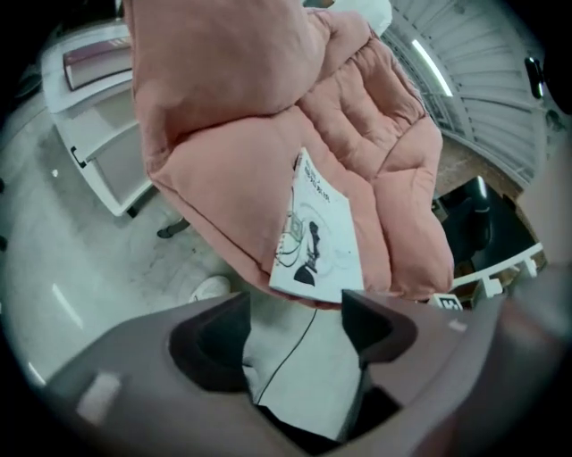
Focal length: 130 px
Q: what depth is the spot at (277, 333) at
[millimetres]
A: around 494 millimetres
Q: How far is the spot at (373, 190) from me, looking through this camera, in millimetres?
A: around 385 millimetres
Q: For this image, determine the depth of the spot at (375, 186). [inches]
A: around 15.4 inches
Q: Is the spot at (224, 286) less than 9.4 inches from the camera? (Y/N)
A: N
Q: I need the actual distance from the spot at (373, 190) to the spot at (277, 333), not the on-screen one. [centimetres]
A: around 67.1 centimetres
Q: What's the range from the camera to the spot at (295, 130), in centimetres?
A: around 21.2 centimetres
